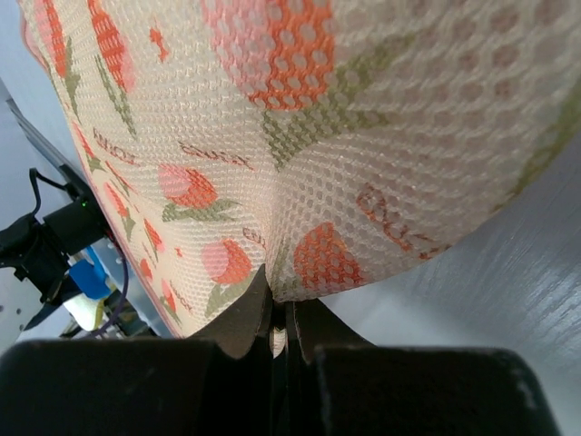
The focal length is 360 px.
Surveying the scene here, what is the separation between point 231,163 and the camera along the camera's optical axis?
13.0 cm

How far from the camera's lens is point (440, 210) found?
80 millimetres

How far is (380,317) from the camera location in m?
0.158

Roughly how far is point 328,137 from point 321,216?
0.068ft

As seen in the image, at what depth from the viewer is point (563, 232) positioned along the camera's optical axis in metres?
0.083

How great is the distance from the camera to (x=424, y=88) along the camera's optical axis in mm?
70

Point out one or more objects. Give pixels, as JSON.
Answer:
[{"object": "mesh", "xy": [273, 136]}]

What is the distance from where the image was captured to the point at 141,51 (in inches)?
5.12

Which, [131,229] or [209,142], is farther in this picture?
[131,229]

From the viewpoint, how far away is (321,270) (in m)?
0.099

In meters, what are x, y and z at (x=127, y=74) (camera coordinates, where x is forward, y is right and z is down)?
(0.145, -0.067, -0.060)

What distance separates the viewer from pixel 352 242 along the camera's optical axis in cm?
9.3

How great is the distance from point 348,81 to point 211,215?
94 mm

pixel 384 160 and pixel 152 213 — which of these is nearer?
pixel 384 160

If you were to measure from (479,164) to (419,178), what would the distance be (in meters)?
0.012

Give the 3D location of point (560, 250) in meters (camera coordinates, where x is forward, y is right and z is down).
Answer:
(0.085, 0.066, 0.007)

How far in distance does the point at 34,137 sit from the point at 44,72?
0.336 m

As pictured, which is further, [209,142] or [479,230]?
[209,142]
